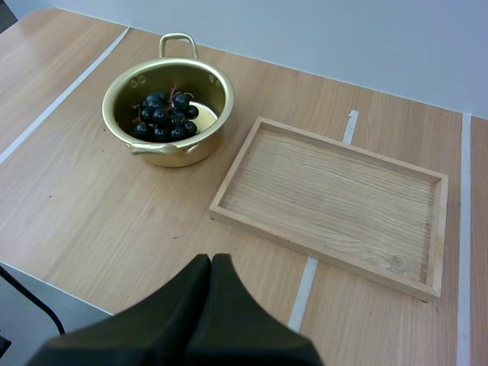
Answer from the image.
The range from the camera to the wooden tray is 34.6 centimetres.
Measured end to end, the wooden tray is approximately 26.2 centimetres.
